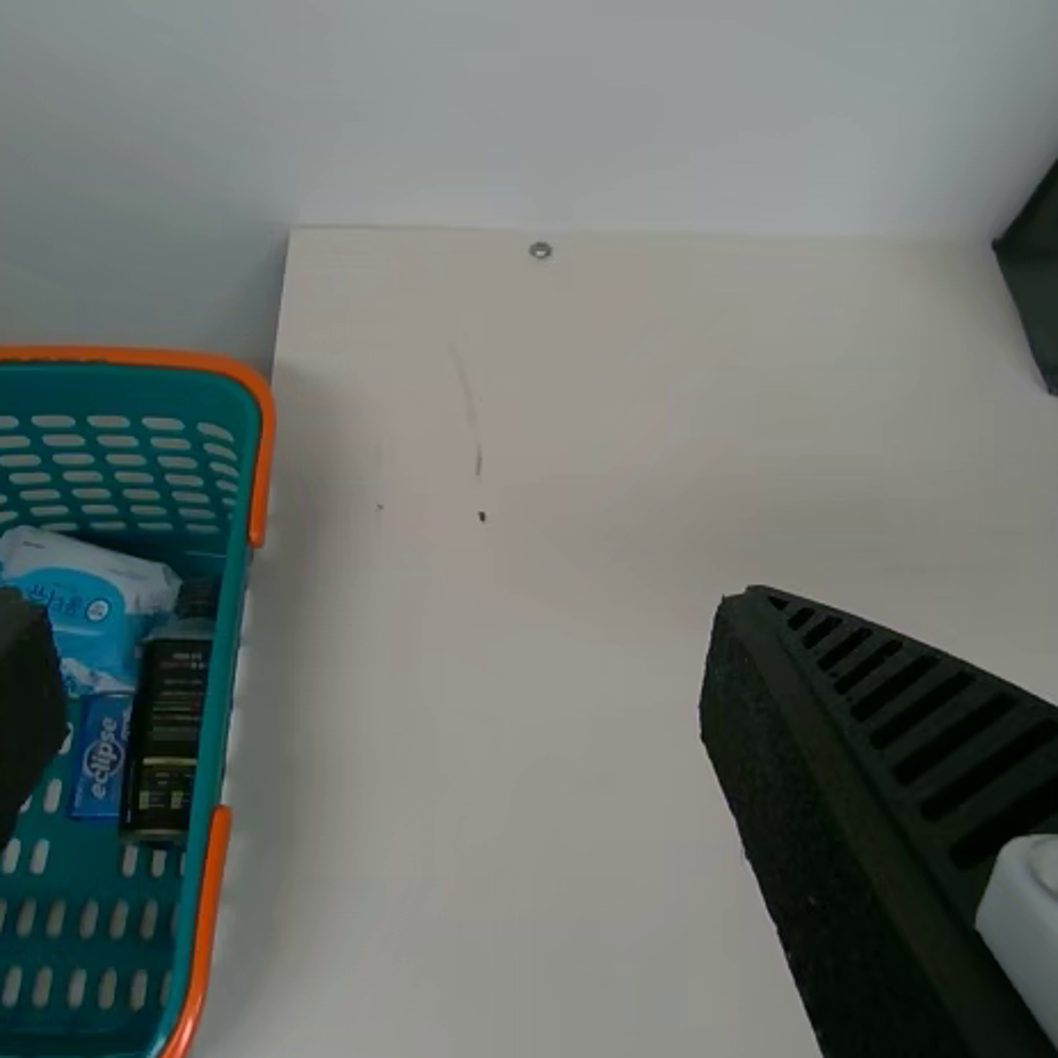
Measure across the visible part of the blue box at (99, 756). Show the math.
Physical size ≈ 7.6 cm
Opposite edges: (93, 818), (105, 695)
Size in the image = sqrt((105 - 93)^2 + (818 - 695)^2) = 124 px
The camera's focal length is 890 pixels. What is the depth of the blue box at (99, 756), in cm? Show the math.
Depth = focal length * physical size / size in the image = 890 * 7.6 / 124 = 54.5 cm
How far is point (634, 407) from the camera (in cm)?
53.6
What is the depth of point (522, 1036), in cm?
38.4
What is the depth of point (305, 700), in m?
0.453
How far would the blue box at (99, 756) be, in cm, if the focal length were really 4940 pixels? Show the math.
Depth = focal length * physical size / size in the image = 4940 * 7.6 / 124 = 302.8 cm
